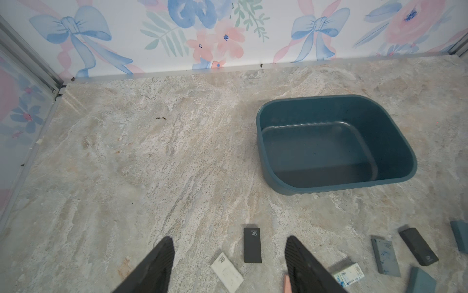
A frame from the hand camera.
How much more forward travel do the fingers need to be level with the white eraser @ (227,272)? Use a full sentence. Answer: Along where the gripper points, the separation between its tips and the white eraser @ (227,272) is 7.1 centimetres.
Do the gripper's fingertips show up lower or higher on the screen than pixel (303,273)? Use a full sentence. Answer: In the frame, the gripper's fingertips appear higher than pixel (303,273).
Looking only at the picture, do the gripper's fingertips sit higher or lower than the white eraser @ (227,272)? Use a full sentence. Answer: In the picture, the gripper's fingertips appear higher than the white eraser @ (227,272).
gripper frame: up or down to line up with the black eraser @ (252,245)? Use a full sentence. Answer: To aim directly at the black eraser @ (252,245), the end effector must shift, in its own frame, down.
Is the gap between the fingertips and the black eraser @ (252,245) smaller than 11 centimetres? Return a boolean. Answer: false
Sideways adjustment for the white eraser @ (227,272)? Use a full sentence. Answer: To line the gripper up with the white eraser @ (227,272), it needs to move 0.4 centimetres to the left.
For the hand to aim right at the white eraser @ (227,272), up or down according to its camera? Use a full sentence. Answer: To aim directly at the white eraser @ (227,272), the end effector must shift, in its own camera frame, down.
